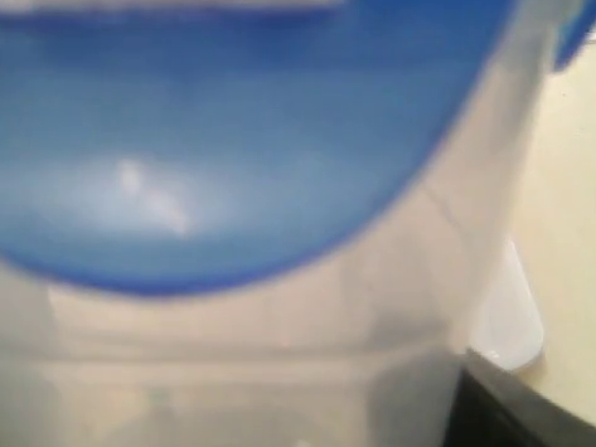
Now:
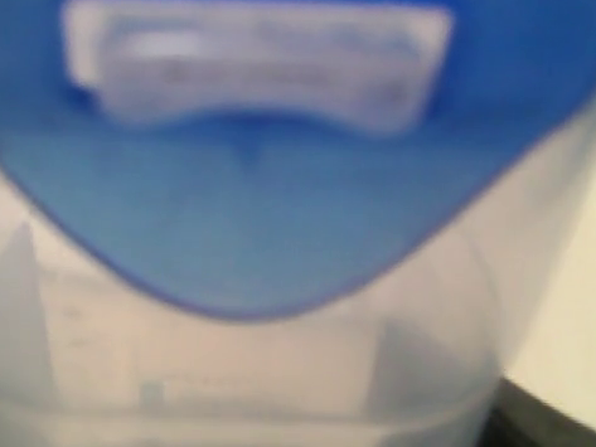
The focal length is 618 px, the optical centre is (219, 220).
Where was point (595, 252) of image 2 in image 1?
out of view
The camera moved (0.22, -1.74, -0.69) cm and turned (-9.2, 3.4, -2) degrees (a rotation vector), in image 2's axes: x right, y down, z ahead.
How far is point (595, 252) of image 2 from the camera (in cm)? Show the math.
In image 1: out of view, so can't triangulate
Depth by eye ≈ 27.1 cm
